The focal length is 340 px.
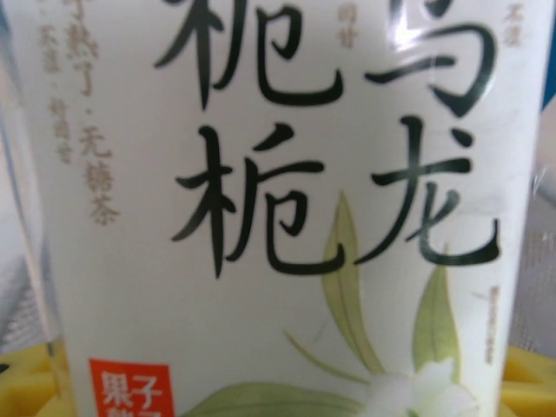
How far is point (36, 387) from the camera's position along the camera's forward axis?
5.8cm

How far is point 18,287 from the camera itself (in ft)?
0.444

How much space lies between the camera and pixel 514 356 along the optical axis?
0.068 metres
